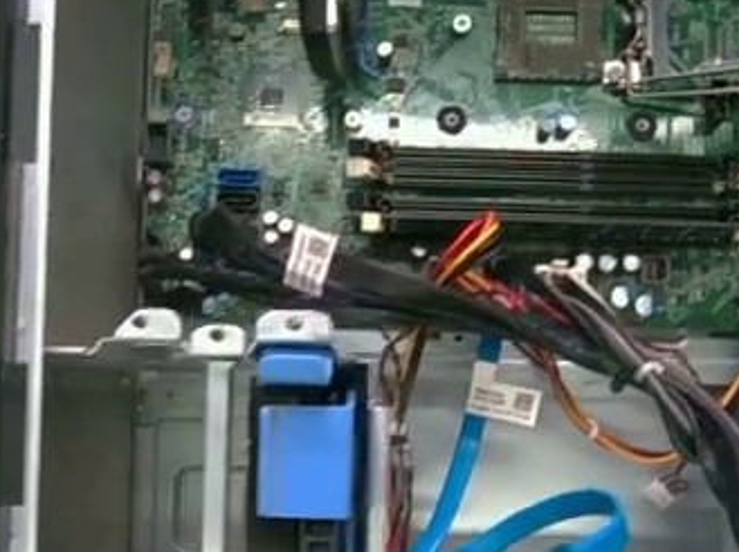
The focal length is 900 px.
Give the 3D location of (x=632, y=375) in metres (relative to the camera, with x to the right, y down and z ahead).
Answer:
(0.085, 0.032, 0.285)

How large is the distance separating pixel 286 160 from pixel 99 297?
99 millimetres

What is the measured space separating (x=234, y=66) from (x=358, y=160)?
0.07 m

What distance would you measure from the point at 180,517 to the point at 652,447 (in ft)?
0.63

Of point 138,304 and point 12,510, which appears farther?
point 138,304

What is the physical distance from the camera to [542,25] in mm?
362

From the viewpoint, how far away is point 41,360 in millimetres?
200

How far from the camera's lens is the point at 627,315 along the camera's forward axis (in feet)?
1.13

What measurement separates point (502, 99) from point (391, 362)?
12.4cm

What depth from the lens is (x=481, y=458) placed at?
357mm

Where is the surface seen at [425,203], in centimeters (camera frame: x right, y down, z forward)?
(2.2, -2.7, 34.6)

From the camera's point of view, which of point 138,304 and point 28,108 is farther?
point 138,304

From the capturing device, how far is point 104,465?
0.31 meters

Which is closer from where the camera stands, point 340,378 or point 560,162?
point 340,378

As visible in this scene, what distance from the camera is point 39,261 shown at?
20.2 cm

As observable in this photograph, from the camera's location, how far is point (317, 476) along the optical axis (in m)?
0.20

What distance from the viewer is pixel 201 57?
36.5 centimetres
